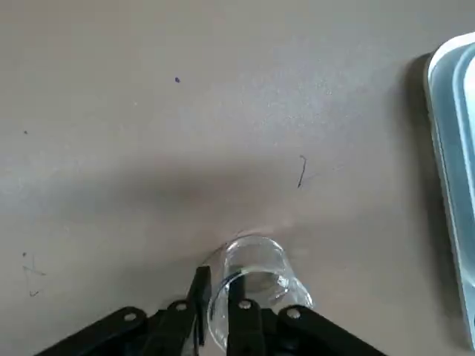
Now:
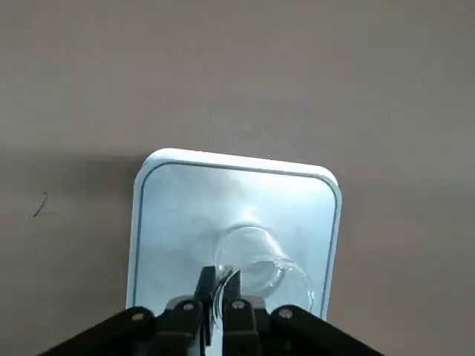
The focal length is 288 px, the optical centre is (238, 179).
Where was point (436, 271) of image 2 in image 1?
out of view
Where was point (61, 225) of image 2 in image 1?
[332, 186]
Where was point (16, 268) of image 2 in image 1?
[300, 249]
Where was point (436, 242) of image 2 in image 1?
out of view
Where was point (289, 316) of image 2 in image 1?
on the gripper
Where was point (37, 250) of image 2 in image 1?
[315, 222]
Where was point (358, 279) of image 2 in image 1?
out of view
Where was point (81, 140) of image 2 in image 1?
[326, 81]
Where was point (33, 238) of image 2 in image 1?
[307, 210]
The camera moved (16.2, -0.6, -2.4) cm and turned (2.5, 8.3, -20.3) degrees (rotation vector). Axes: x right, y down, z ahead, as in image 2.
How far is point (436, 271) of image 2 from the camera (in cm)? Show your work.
Match in image 1: out of view, so can't triangulate
Estimated depth ≈ 25.1 cm
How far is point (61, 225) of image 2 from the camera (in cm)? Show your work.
Match in image 1: (332, 186)
Lens distortion: small
Without the rotation = (332, 186) rotated by (-2.5, -8.3, 20.3) degrees = (279, 222)
Disparity in x = 279 - 61 = 218 px
Pixels from centre = 279 - 238 = 41 px
Depth = (focal length · move right - pixels from centre · move ahead) / disparity = (288 · 16.2 - 41 · (-2.4)) / 218 = (4665.6 - (-98.4)) / 218 = 4764 / 218 = 21.9 cm
